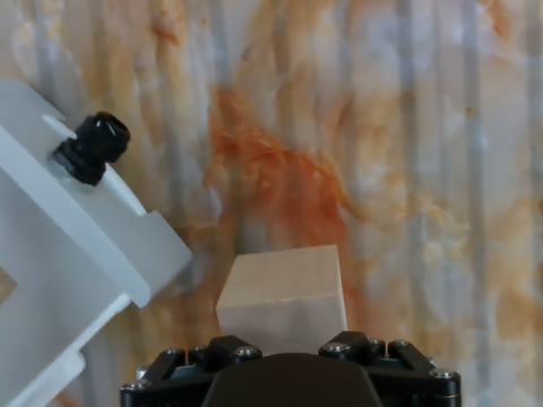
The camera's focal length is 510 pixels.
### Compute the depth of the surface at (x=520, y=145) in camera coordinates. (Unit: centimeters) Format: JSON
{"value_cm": 32.7}

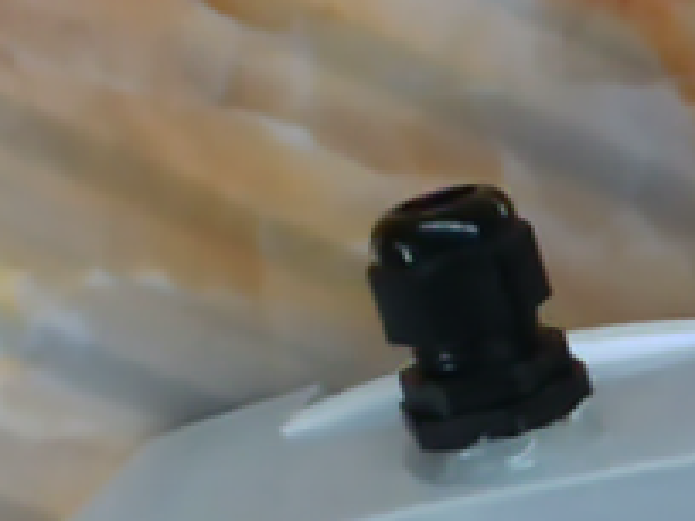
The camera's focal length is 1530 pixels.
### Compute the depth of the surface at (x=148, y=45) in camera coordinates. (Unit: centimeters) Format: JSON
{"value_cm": 29.9}

